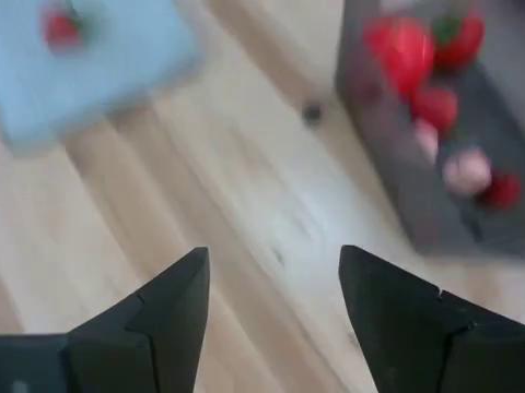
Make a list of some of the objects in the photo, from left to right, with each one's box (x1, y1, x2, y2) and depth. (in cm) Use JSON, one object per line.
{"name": "red strawberry", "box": [44, 7, 83, 49], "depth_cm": 30.5}
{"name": "small black object", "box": [302, 103, 323, 127], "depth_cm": 29.4}
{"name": "red strawberry", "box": [363, 17, 434, 97], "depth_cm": 24.3}
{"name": "red strawberry", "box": [411, 87, 458, 139], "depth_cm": 25.4}
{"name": "pink garlic bulb", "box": [415, 118, 439, 164], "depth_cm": 25.3}
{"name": "red strawberry", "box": [432, 14, 485, 71], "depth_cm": 27.2}
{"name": "pink garlic bulb", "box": [443, 147, 492, 196], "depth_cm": 24.9}
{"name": "red strawberry", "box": [478, 174, 522, 210], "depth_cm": 25.2}

